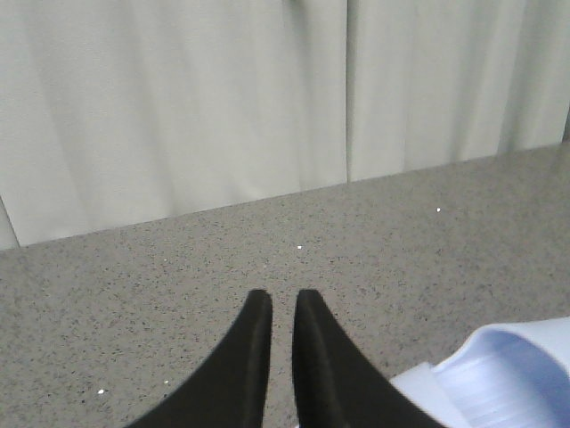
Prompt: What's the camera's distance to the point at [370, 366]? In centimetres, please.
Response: 8.0

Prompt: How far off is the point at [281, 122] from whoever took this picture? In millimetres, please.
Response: 568

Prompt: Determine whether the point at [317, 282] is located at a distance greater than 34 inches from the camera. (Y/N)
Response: N

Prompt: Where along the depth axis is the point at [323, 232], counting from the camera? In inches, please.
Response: 21.5

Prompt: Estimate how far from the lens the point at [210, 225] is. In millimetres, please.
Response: 566

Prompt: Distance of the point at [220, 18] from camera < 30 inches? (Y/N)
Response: Y

